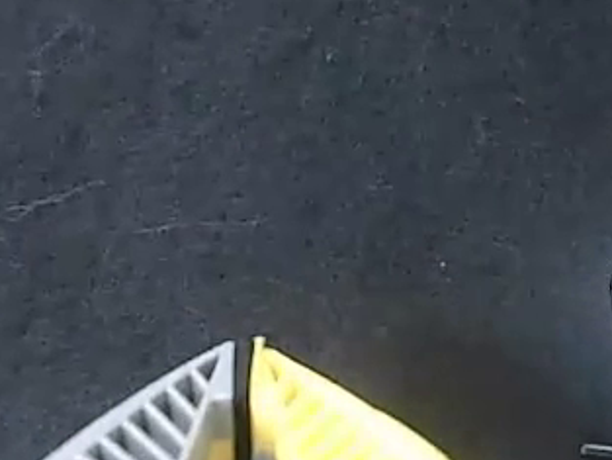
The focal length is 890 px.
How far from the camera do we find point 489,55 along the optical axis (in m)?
0.17

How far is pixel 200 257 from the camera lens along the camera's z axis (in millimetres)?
172

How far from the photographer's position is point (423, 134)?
0.565ft

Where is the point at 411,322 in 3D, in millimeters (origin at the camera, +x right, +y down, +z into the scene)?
(19, 17, 163)

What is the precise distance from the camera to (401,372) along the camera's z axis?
6.31 inches

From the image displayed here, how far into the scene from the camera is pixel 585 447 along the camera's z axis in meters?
0.15

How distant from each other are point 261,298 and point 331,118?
0.04 meters

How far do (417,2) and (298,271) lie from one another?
0.06 metres

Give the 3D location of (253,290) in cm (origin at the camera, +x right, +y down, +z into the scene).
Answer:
(-1.0, 1.2, 16.8)

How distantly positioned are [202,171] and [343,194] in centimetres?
2.9

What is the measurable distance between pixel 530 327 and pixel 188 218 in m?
0.07

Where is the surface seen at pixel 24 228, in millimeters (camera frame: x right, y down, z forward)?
(-57, 0, 179)

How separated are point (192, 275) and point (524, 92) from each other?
0.239 feet

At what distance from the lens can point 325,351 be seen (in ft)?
0.54

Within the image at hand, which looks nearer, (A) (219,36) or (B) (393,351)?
(B) (393,351)

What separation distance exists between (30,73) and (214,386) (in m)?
0.10

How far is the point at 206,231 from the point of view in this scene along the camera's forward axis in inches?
6.82

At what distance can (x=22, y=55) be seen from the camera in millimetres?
191

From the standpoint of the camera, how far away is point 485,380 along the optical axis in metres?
0.16
